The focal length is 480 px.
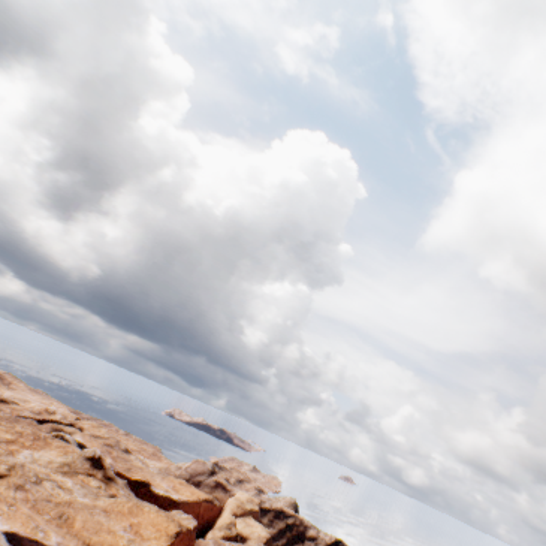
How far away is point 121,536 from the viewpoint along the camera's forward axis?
45045mm

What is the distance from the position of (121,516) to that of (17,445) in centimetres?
2007

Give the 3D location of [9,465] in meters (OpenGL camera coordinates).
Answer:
(-22.40, -17.22, -46.82)

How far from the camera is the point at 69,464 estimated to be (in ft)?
200

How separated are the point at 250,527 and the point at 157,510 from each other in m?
24.6

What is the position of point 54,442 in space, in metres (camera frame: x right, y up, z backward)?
(-26.80, -21.88, -66.89)

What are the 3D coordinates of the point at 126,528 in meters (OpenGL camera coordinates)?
(-12.69, -23.56, -46.44)

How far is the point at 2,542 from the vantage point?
3489 cm

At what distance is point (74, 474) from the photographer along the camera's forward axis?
59803mm

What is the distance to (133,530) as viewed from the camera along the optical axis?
46679mm

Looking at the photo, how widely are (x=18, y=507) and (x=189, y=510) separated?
4127cm

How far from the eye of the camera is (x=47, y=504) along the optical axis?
45.6 m

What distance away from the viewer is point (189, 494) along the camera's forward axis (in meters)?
78.7

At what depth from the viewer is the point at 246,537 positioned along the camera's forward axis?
7566 centimetres

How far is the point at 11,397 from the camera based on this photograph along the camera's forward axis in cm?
8594
